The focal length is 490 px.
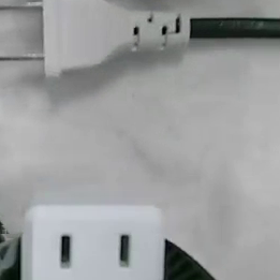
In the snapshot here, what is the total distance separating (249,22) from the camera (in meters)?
0.129

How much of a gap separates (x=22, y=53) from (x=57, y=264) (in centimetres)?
5.7

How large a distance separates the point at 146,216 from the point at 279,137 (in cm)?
5.2

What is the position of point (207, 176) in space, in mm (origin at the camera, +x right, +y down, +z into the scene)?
(18, 10, 139)

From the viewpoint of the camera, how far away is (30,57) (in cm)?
12.6

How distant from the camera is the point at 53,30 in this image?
122 mm

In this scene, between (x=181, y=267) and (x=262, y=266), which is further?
(x=262, y=266)

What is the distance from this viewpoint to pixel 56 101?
5.09 inches

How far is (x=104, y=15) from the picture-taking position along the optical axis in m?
0.124

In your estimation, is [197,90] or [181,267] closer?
[181,267]

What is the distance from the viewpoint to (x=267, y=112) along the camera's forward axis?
137mm

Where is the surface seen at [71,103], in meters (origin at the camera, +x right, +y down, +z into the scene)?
(-0.018, -0.010, 0.130)

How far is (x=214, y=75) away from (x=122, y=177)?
0.036 meters

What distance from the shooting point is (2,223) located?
0.442ft

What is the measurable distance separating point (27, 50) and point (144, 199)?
0.169 ft

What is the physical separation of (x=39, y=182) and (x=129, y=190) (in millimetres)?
25

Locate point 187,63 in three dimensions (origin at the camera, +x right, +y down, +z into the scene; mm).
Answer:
(12, -20, 131)

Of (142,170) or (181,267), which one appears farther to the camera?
(142,170)

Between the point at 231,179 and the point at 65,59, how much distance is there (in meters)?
0.056

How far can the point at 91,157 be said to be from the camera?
0.438ft

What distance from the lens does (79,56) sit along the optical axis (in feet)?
0.410
